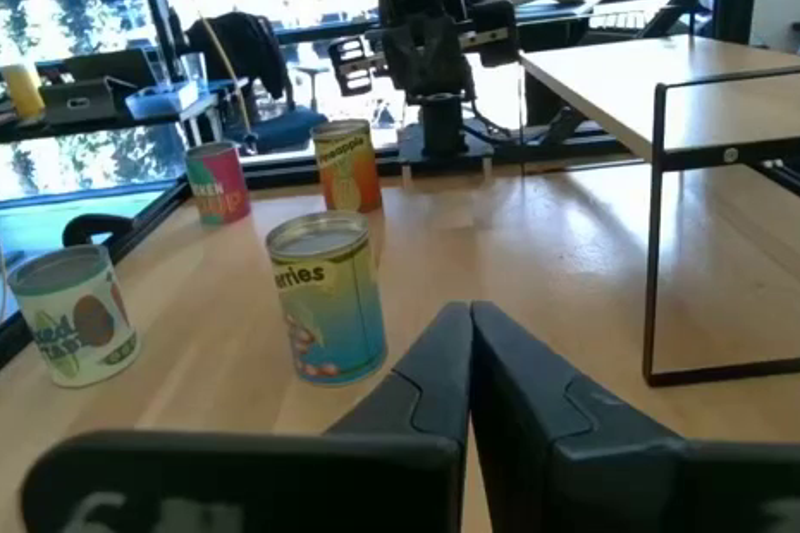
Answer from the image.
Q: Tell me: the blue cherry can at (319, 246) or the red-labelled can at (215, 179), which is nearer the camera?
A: the blue cherry can
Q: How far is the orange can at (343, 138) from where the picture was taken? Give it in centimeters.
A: 61.0 cm
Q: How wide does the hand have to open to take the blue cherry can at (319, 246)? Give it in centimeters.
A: 6.2 cm
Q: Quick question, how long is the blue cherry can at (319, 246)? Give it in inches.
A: 4.5 in
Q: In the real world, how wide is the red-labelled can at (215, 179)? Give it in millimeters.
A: 60 mm
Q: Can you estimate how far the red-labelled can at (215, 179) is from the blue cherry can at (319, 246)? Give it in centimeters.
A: 36.5 cm
